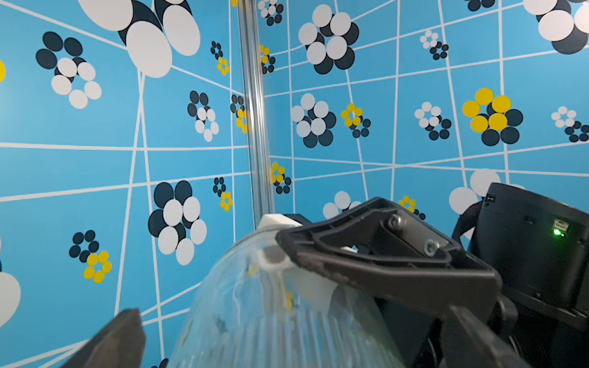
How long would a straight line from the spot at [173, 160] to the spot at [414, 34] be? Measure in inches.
19.8

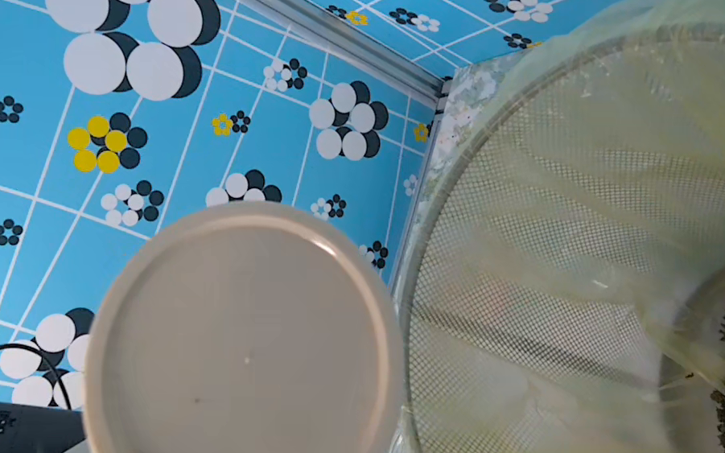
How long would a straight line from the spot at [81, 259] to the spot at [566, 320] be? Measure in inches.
24.3

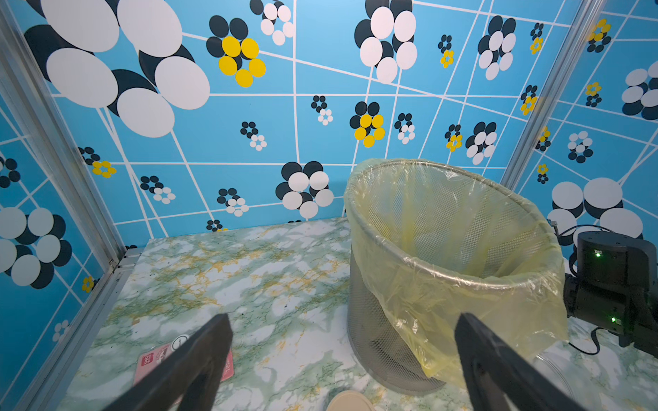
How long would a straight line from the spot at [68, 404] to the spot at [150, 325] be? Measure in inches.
4.5

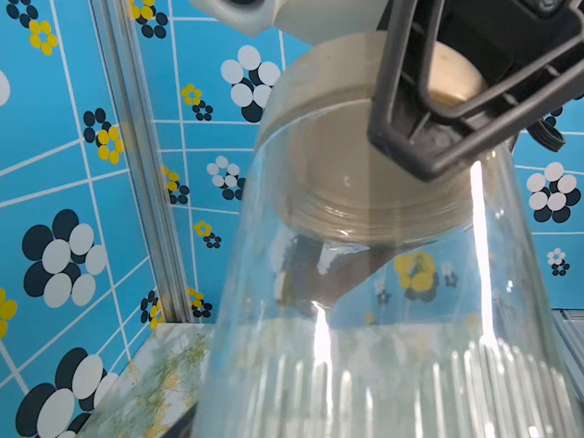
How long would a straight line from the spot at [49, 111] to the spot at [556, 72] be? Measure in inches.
23.9

